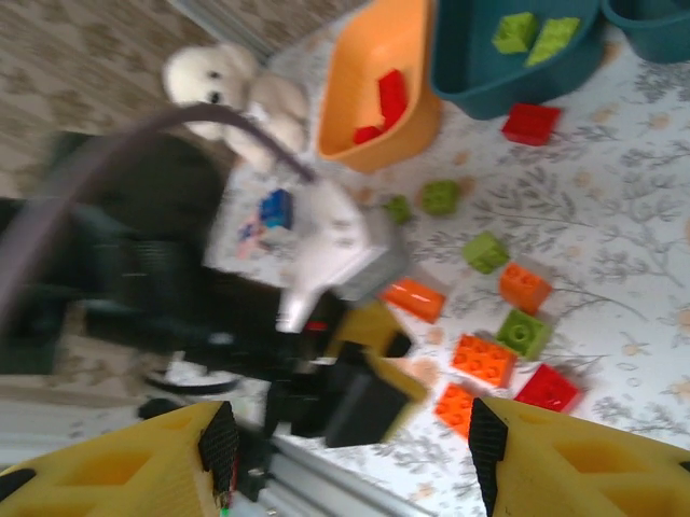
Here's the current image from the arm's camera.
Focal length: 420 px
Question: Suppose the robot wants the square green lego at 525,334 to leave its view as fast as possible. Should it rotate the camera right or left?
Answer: left

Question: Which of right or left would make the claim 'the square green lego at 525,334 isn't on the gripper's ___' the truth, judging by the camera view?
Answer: left

